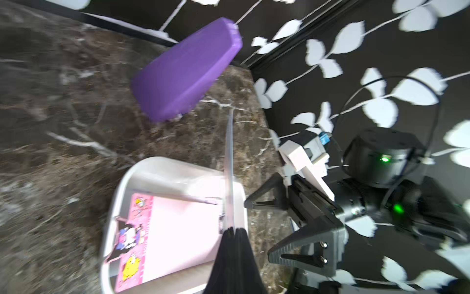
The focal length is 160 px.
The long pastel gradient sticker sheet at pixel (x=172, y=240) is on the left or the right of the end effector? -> left
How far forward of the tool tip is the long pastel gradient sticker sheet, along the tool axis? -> 105 millimeters
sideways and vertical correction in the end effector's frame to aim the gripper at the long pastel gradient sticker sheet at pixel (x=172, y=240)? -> left: 93 millimeters, down: 159 millimeters
